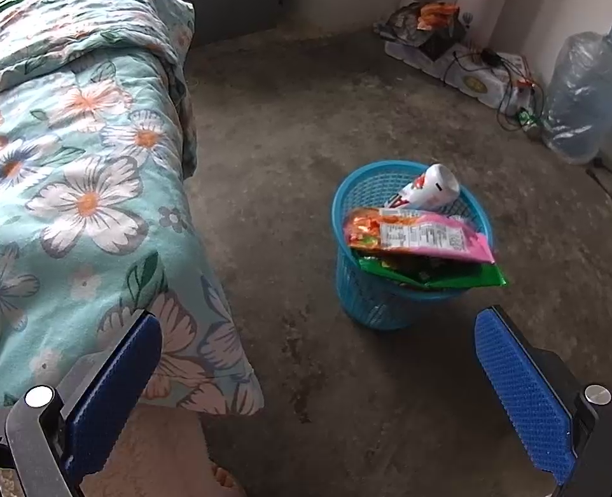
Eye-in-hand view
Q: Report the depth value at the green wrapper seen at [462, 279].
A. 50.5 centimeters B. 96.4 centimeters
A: A
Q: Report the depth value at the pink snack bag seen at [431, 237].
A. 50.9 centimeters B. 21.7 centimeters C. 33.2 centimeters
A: A
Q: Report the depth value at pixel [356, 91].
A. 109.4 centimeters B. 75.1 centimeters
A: A
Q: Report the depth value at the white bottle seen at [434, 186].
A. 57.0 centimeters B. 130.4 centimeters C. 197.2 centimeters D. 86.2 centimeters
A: A
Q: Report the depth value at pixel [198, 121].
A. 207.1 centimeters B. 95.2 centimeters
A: B
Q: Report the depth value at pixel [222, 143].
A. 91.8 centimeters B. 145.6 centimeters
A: A
